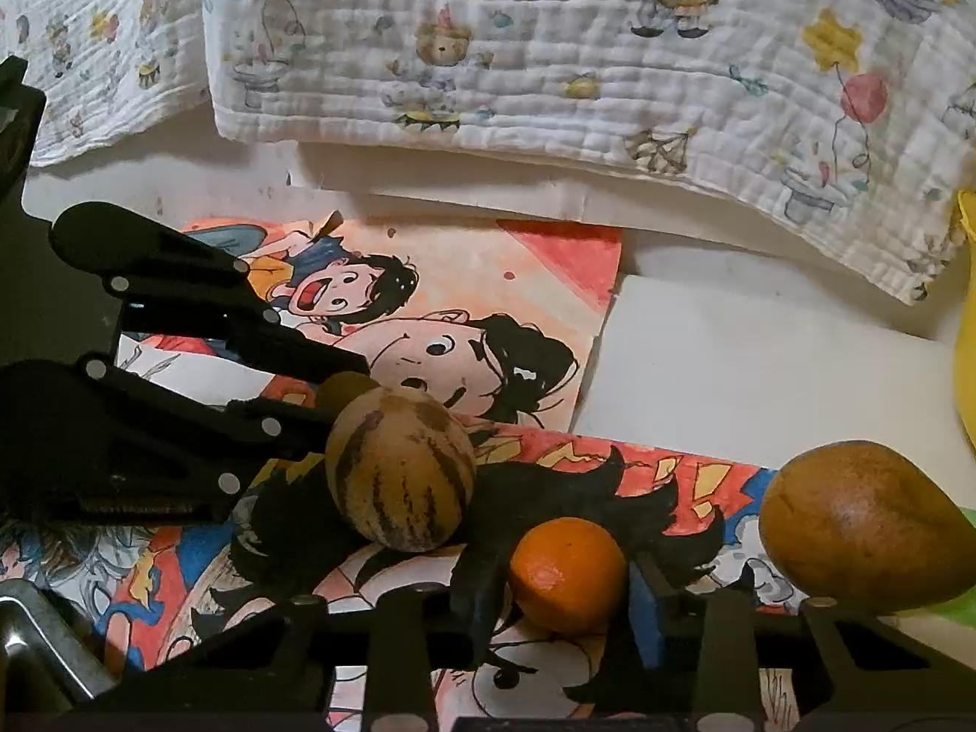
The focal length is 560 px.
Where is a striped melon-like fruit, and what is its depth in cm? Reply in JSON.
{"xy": [398, 453], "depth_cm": 15.5}
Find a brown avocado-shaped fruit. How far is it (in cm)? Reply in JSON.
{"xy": [856, 527], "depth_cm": 13.7}
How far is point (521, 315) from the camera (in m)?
0.286
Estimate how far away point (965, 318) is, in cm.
21.2
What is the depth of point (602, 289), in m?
0.303
